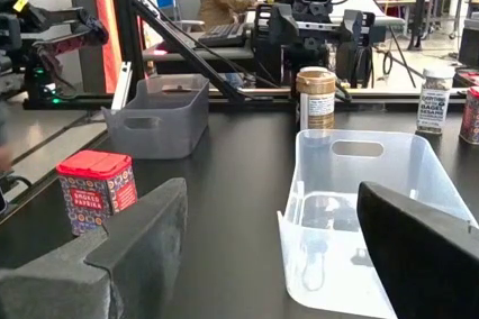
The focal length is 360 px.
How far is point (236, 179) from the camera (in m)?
0.488
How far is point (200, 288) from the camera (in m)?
0.312
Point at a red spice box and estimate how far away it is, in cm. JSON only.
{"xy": [95, 171], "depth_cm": 34.5}
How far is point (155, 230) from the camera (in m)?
0.080
